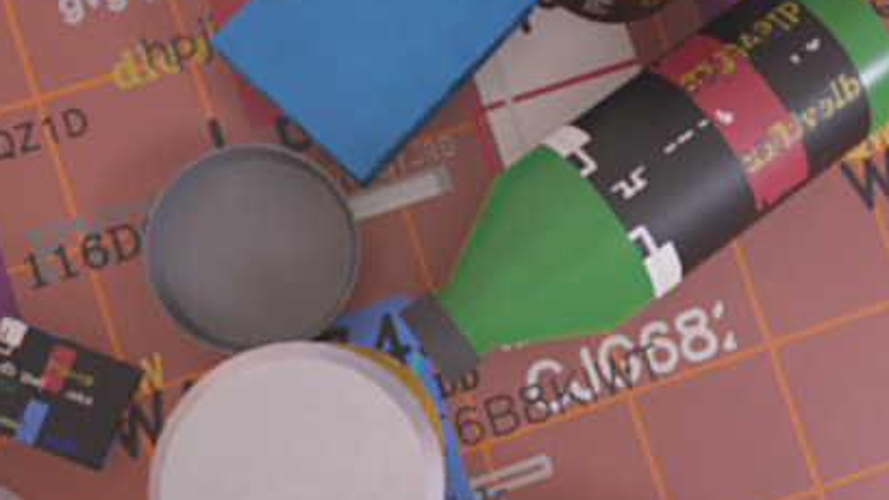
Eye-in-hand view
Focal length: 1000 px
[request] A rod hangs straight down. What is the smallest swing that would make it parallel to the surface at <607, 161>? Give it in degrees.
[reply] about 67 deg
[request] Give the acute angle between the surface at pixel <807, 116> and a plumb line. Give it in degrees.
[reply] about 67 deg
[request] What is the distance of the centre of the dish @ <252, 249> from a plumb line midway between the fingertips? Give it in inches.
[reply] about 4.6 inches
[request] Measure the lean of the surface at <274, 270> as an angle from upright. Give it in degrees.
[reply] about 90 deg
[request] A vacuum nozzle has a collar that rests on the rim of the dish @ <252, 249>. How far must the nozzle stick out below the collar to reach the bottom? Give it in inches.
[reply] about 0.4 inches
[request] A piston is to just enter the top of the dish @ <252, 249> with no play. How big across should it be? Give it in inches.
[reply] about 2.8 inches
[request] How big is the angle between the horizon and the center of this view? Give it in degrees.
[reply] about 85 deg
